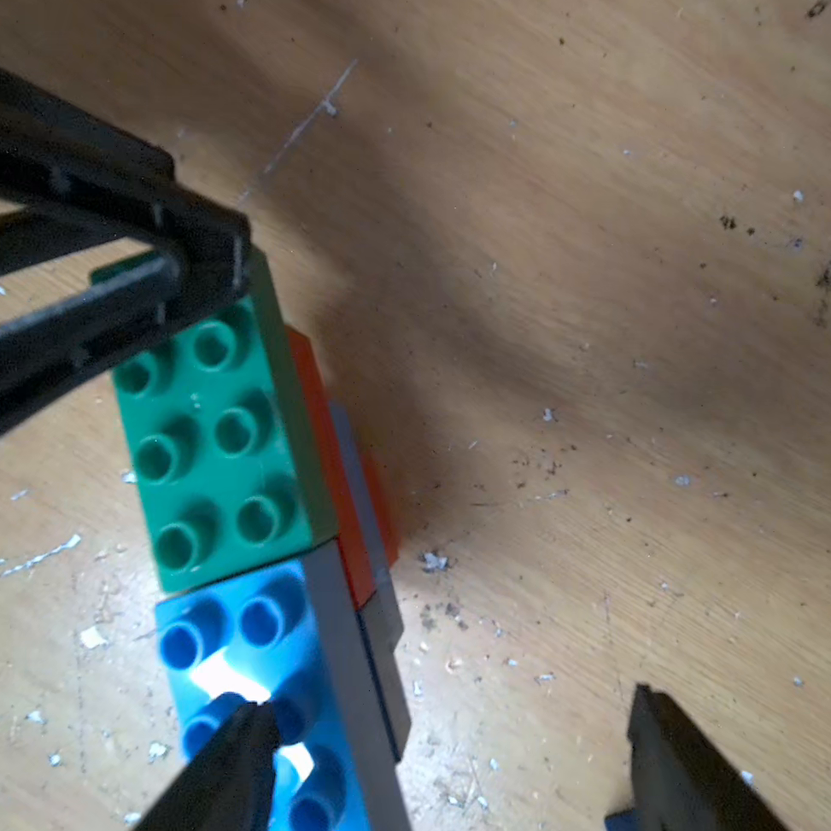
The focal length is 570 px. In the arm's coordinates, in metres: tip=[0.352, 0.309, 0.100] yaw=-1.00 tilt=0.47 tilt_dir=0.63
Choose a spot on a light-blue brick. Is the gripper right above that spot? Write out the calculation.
Light-blue brick: pixel (228, 633)
Where the gripper would land: (445, 576)
Gap right in the image ≈ -0.040 m
Gap up in the image ≈ 0.010 m, ignoring height (the point only appears below the landing spot because of the viewpoint)
Image right, in the arm's axes = (cos(yaw), sin(yaw)) = (cos(-1.00), sin(-1.00)) = (0.540, -0.841)
Image up, in the arm's axes = (-sin(yaw), cos(yaw)) = (0.841, 0.540)
Move = gap right · image right + gap up · image up = -0.040 · (0.540, -0.841) + 0.010 · (0.841, 0.540) = (-0.013, 0.039) m
New position = tip + move = (0.352, 0.309) + (-0.013, 0.039) = (0.339, 0.348) m
Length of the move = √((-0.013)² + 0.039²) = 0.041 m
Lined up (within 0.02 m)? 0.041 ≥ 0.02, so no
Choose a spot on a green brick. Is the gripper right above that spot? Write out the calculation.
Green brick: pixel (219, 434)
Where the gripper would land: (445, 576)
Gap right in the image ≈ -0.043 m
Gap up in the image ≈ 0.044 m
Image right, in the arm's axes = (cos(yaw), sin(yaw)) = (cos(-1.00), sin(-1.00)) = (0.540, -0.841)
Image up, in the arm's axes = (-sin(yaw), cos(yaw)) = (0.841, 0.540)
Move = gap right · image right + gap up · image up = -0.043 · (0.540, -0.841) + 0.044 · (0.841, 0.540) = (0.014, 0.060) m
New position = tip + move = (0.352, 0.309) + (0.014, 0.060) = (0.366, 0.369) m
Length of the move = √(0.014² + 0.060²) = 0.062 m
Lined up (within 0.02 m)? 0.062 ≥ 0.02, so no
